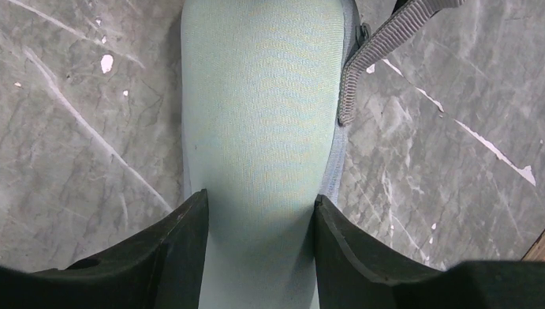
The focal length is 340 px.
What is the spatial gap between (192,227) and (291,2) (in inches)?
3.39

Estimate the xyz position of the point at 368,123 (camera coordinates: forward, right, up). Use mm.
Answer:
(210, 59, 19)

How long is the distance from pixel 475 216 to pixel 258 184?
201 mm

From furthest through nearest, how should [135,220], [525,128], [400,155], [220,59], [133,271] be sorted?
1. [525,128]
2. [400,155]
3. [135,220]
4. [220,59]
5. [133,271]

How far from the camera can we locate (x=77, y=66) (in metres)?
0.157

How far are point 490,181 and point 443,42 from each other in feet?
0.359

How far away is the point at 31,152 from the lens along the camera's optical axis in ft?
0.515

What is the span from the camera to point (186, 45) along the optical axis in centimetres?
13.8

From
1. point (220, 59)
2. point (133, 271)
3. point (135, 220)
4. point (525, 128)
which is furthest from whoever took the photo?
point (525, 128)

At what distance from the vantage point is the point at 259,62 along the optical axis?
12.5cm

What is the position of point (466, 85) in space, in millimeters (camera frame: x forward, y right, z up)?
(228, 130, 46)

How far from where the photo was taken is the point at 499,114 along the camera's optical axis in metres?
0.241

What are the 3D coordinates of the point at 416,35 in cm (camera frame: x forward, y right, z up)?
(21.0, 8.9, 7.3)

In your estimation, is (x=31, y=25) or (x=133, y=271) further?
(x=31, y=25)

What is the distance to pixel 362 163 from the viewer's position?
213 mm

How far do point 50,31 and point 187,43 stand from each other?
0.221ft

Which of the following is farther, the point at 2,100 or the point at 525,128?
the point at 525,128

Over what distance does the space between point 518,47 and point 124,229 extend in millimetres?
279

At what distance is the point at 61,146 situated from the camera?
16.0cm

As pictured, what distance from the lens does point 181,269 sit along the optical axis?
0.102 metres

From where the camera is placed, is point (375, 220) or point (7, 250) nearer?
point (7, 250)

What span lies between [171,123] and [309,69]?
82 millimetres

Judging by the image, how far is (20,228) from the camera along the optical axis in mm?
161
